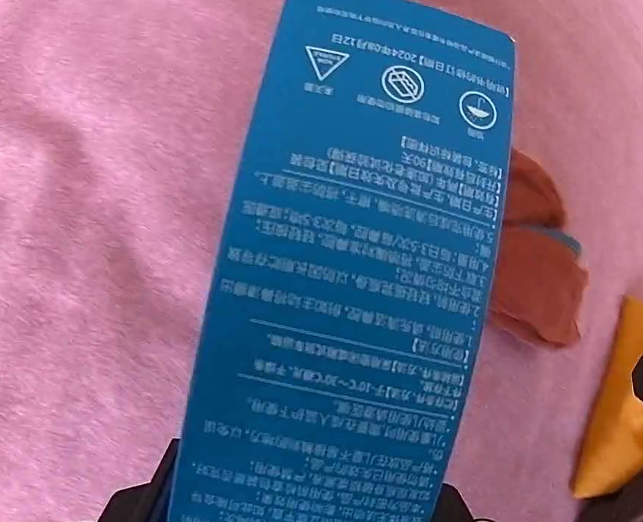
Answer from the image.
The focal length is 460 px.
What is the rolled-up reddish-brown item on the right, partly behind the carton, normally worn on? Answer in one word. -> Feet
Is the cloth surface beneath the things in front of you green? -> No, it's pink.
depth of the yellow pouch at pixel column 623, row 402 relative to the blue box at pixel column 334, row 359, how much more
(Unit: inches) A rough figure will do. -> 6
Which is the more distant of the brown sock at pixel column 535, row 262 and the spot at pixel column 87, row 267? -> brown sock at pixel column 535, row 262
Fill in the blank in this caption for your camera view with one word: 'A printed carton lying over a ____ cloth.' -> Pink
